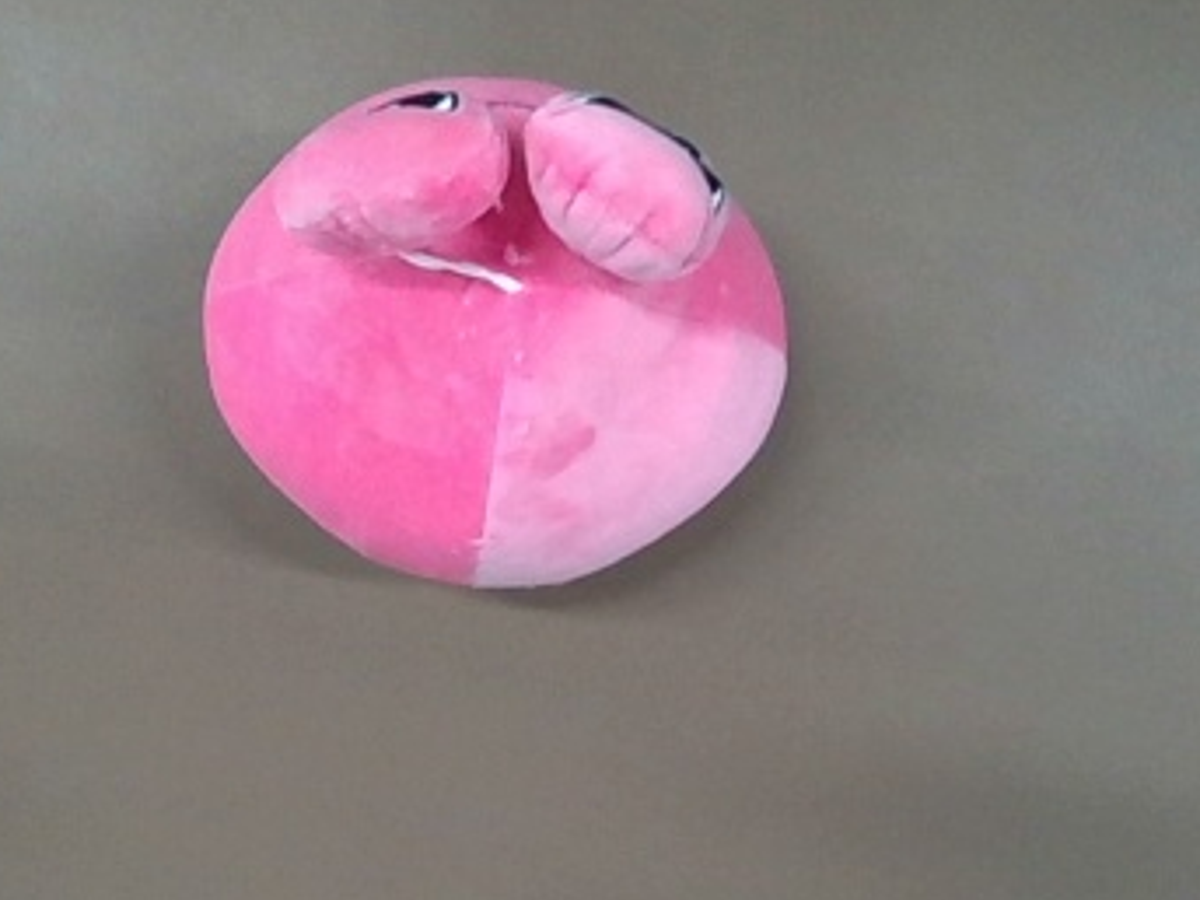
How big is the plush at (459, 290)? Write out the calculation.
Actual size ≈ 16.3 cm
Opposite edges: (306, 137), (685, 516)
Size in the image = √((685 - 306)² + (516 - 137)²) = 536 px
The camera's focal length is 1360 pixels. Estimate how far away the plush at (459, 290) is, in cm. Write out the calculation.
Depth = focal length · actual size / size in the image = 1360 · 16.3 / 536 = 41.4 cm
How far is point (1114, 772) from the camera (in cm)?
52.8
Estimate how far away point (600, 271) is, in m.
0.373
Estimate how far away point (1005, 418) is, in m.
0.505
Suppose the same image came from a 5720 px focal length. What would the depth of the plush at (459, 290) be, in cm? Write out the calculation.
Depth = focal length · actual size / size in the image = 5720 · 16.3 / 536 = 173.9 cm
